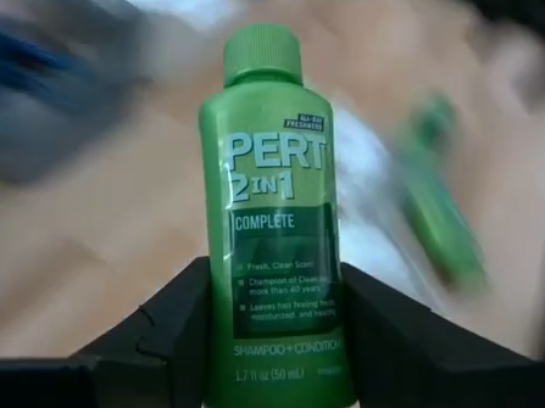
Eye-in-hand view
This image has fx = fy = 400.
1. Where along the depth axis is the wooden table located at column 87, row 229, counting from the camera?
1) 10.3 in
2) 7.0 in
1) 10.3 in
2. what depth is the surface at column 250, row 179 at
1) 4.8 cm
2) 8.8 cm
2) 8.8 cm
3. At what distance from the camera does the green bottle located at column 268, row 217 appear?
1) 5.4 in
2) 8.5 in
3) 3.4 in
3) 3.4 in
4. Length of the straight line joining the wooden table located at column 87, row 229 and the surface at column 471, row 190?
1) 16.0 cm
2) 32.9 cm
2) 32.9 cm
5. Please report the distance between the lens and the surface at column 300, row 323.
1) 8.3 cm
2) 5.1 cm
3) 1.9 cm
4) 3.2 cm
1) 8.3 cm
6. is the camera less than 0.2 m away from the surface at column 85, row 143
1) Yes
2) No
2) No
